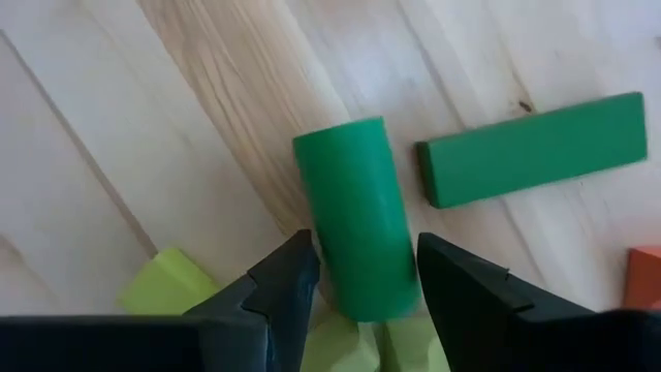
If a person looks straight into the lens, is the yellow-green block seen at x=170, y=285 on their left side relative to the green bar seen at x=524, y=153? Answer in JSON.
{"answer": "no"}
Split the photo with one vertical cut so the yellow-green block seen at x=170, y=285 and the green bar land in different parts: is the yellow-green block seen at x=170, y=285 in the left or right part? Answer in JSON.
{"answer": "left"}
